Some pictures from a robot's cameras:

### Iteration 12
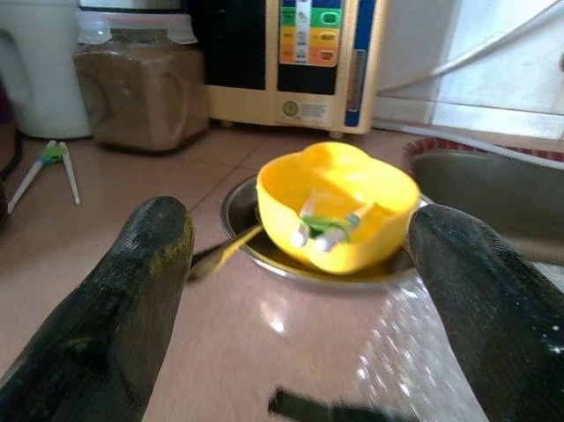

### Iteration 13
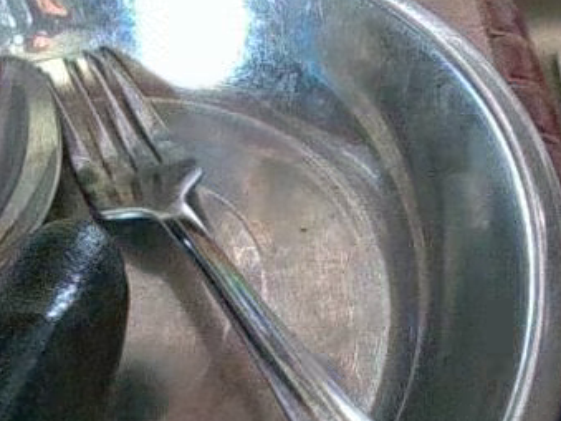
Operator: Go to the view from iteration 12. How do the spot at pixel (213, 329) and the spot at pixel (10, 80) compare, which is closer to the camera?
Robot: spot at pixel (213, 329)
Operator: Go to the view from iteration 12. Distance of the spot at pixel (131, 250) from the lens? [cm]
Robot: 7.3
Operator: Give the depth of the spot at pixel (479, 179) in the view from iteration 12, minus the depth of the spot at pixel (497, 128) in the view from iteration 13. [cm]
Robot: 38.5
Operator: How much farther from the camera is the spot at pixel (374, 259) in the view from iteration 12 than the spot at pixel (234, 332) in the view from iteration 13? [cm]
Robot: 9.1
